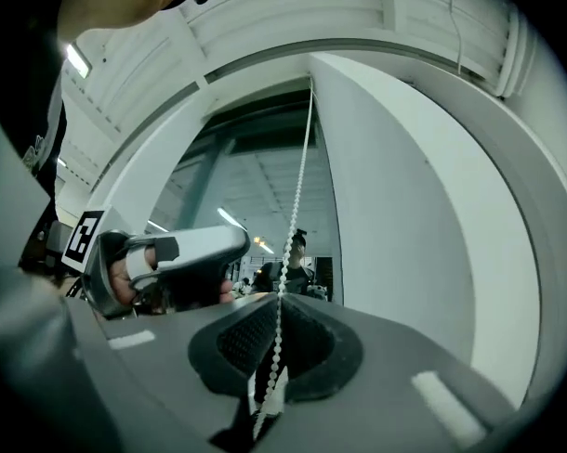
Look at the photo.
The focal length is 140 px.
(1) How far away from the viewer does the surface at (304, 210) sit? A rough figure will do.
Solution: 116 inches
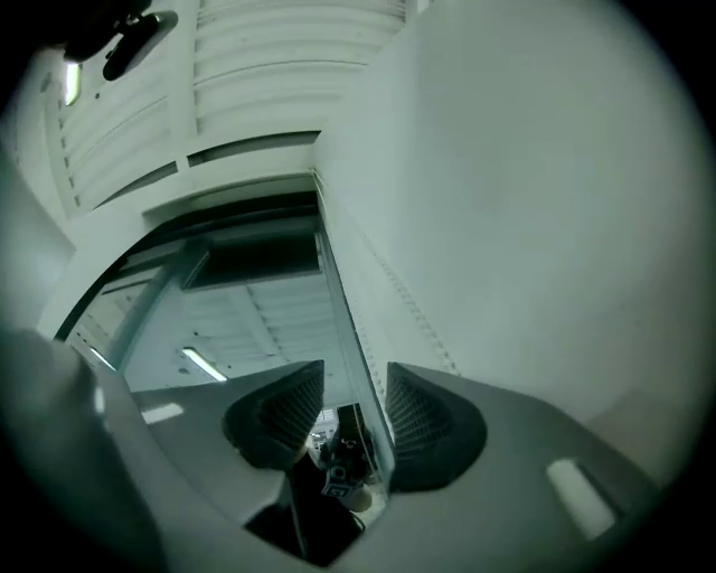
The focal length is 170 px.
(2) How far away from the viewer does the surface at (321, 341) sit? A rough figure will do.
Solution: 95 inches
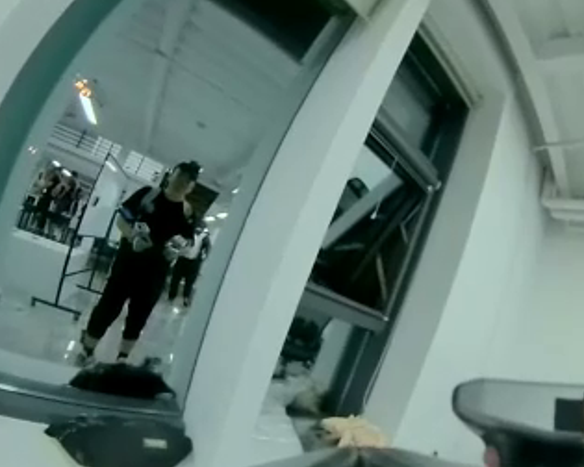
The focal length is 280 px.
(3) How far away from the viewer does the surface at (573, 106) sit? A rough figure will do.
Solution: 49 inches
